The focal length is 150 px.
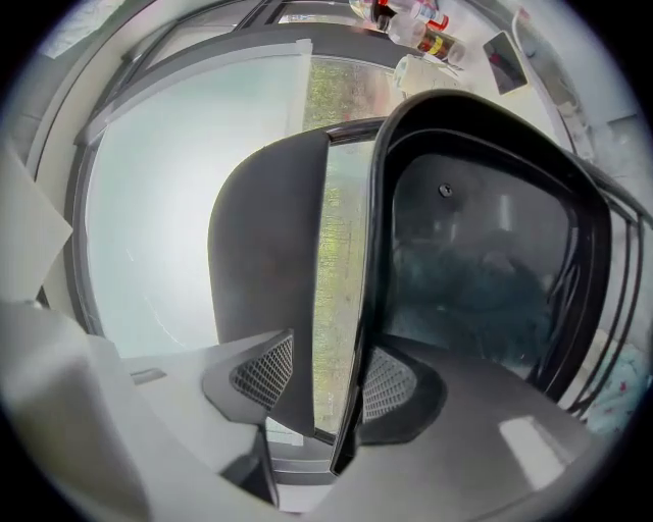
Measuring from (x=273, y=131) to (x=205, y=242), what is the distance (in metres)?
0.365

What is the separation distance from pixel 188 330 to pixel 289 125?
709 millimetres

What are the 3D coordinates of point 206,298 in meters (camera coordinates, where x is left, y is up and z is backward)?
(0.347, -0.122, -0.380)

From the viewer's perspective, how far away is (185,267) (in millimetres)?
364

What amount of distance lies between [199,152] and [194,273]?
0.366 metres

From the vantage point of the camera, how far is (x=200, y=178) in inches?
13.55

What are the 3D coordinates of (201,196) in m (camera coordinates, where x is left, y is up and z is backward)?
(0.348, 0.171, -0.350)

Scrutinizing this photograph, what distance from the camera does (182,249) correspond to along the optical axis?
35.8 cm

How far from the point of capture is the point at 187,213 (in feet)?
1.149

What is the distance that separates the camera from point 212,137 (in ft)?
1.090

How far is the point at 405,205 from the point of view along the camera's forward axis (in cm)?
12.6

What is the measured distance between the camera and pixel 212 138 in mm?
333

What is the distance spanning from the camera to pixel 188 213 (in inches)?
13.80

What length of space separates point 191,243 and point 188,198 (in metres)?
0.133

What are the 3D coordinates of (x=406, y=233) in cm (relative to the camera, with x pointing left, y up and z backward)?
(-7.2, 2.0, -12.6)

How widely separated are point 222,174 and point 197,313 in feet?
1.373

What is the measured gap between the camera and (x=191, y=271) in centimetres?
36.8
